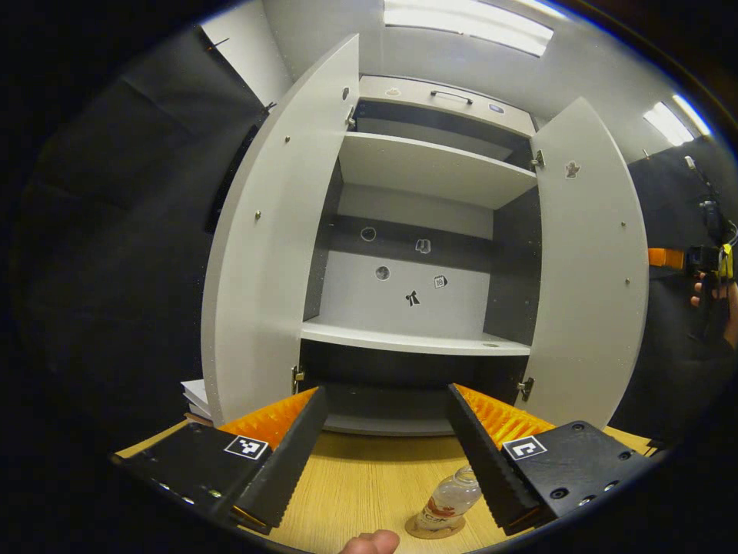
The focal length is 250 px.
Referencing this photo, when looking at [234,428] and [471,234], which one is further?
[471,234]

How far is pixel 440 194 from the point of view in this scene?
2.159 feet

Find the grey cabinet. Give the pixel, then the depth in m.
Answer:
(428, 168), 0.527 m

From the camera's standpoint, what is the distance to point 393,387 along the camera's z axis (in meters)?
0.625

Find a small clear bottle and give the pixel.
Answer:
[449, 502]

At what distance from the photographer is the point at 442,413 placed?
0.476 metres

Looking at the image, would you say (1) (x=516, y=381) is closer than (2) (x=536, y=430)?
No

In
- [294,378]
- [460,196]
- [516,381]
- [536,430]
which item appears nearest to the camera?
[536,430]

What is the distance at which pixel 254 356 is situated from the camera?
8.24 inches

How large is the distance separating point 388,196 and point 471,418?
0.683 m

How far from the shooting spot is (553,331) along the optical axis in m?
0.351

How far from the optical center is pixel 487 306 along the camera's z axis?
0.667 m

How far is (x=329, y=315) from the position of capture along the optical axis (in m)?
0.672

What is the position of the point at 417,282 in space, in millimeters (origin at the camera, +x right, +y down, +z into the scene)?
(134, 18, 675)

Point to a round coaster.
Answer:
(417, 531)

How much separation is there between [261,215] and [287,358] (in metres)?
0.224

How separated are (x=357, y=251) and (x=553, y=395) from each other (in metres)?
0.611

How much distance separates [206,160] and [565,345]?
1.191 metres

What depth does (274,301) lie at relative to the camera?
257 mm

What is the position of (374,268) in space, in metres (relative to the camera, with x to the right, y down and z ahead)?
(0.016, -0.025, 0.674)
